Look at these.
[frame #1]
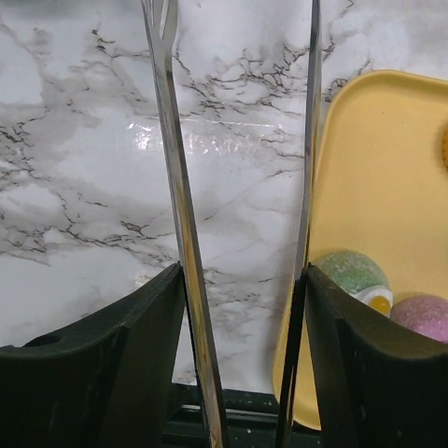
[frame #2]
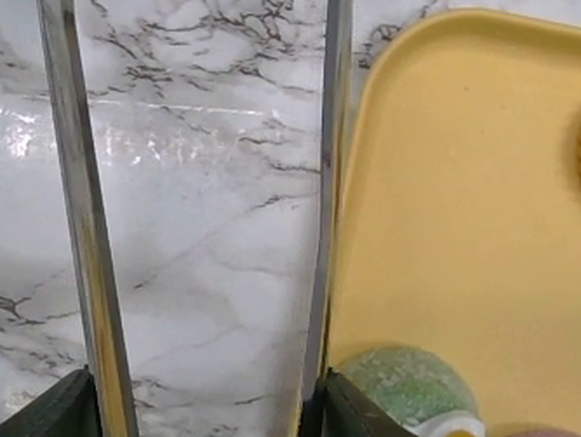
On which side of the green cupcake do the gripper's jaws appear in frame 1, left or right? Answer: left
